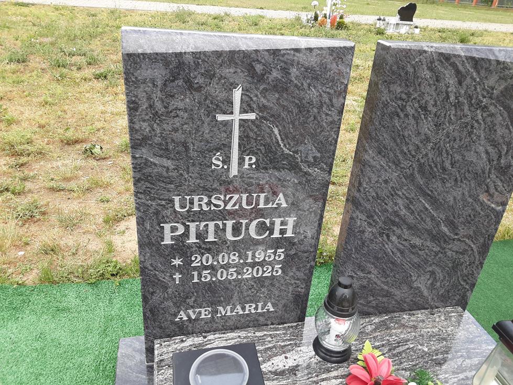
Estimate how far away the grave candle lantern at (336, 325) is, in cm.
133.1
